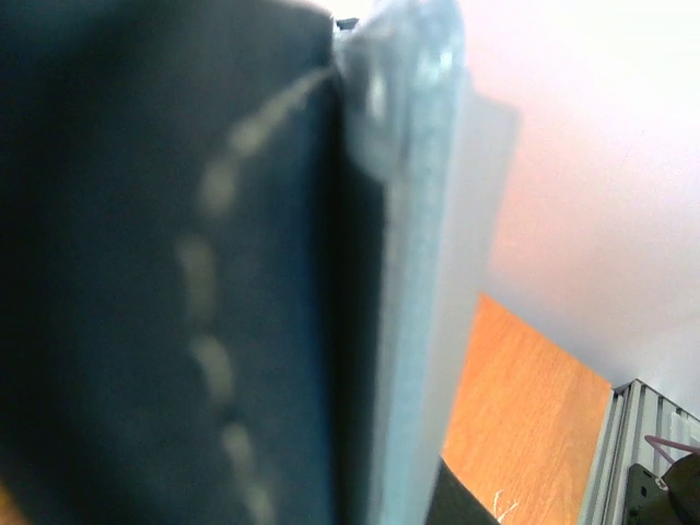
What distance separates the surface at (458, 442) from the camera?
Around 517 mm
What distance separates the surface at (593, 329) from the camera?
Around 756 mm
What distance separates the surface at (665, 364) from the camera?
Around 711 mm
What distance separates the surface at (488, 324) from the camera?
Around 729 mm
